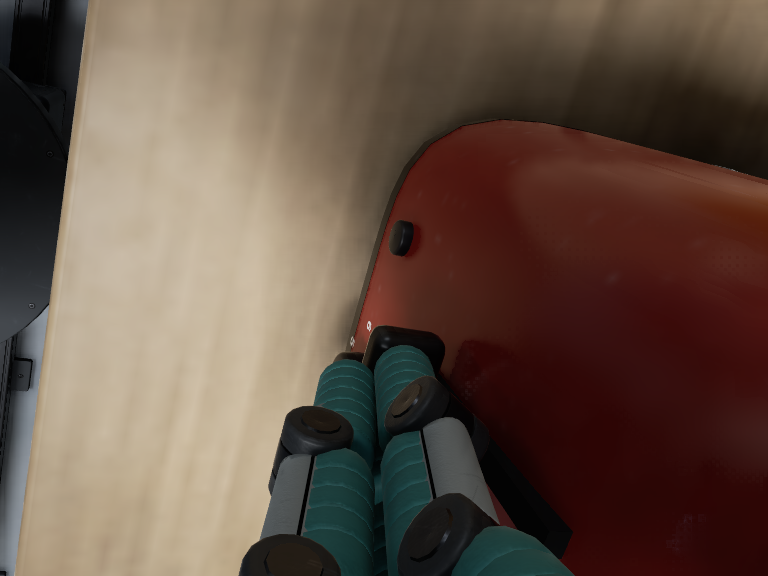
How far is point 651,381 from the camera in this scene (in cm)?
11.9

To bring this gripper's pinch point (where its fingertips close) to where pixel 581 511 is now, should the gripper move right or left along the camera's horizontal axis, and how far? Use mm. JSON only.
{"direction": "right", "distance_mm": 41}

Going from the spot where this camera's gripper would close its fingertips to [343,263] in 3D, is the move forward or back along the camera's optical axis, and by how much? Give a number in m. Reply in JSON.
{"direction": "forward", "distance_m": 0.104}

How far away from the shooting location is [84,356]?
0.822ft

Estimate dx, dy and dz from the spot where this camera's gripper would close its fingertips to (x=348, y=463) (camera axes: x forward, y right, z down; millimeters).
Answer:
(-42, -6, 3)

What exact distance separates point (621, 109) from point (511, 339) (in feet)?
0.550

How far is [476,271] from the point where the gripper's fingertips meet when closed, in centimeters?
4.8

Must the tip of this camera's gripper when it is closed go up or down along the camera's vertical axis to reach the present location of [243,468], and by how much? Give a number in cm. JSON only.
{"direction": "down", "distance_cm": 5.1}

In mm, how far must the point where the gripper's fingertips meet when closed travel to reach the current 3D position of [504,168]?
84

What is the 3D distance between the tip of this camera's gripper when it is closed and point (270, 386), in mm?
125

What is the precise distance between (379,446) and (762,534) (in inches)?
3.10

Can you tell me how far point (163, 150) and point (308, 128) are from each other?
54mm

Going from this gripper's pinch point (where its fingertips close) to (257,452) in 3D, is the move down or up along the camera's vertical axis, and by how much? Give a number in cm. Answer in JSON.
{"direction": "down", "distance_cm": 4.4}

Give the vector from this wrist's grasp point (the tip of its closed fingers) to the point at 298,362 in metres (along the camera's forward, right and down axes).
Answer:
(0.114, -0.037, 0.001)

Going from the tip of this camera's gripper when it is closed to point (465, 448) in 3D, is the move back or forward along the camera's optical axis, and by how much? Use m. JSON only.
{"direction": "back", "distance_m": 0.049}

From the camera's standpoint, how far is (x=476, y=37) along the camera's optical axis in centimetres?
24.9

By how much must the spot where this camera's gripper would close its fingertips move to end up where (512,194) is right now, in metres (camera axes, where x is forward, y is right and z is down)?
(0.017, 0.038, -0.058)

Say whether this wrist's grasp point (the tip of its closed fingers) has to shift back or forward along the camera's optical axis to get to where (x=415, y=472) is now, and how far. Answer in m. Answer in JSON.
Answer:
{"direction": "back", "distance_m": 0.053}

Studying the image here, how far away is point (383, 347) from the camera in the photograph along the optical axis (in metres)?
0.171

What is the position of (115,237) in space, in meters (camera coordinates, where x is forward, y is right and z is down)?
(0.238, -0.101, -0.019)
